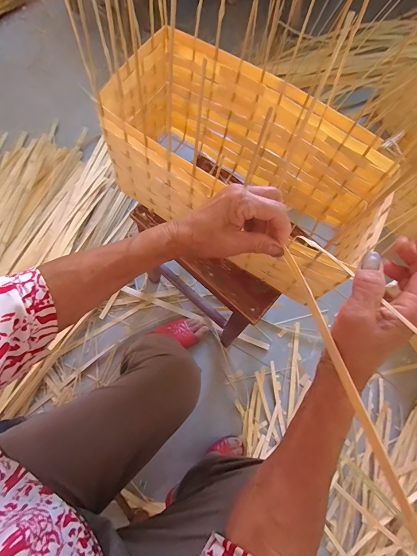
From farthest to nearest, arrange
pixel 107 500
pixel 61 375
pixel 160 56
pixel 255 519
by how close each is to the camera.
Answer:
pixel 61 375
pixel 160 56
pixel 107 500
pixel 255 519

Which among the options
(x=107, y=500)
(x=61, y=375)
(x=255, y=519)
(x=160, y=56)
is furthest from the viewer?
(x=61, y=375)

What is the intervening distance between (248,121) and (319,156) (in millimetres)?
140

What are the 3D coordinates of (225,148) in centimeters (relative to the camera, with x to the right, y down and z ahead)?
(3.5, -26.2, 60.4)

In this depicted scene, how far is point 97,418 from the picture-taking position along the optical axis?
1.249 ft

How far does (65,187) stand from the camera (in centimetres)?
99.0

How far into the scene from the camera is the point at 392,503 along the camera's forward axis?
0.752 m

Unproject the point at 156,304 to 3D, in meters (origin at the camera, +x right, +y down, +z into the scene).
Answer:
(-0.155, 0.079, 0.899)

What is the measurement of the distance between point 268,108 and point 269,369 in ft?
2.175

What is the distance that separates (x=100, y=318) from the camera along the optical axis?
2.851ft

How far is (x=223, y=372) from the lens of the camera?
0.851 meters

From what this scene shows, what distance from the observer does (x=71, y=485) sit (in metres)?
0.357

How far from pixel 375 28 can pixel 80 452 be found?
1.784 m

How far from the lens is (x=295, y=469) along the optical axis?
0.267m

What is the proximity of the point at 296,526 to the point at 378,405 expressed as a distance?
0.738 m

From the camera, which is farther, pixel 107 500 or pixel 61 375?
pixel 61 375

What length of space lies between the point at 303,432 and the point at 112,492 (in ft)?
0.935

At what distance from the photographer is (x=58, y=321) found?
316 millimetres

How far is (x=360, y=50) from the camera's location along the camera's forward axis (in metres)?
1.316

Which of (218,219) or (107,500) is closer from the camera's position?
(218,219)

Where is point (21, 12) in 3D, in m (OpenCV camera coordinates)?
(-0.816, -1.159, 1.304)

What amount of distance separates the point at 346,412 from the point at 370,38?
163.8cm

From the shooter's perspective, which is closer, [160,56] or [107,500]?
[107,500]
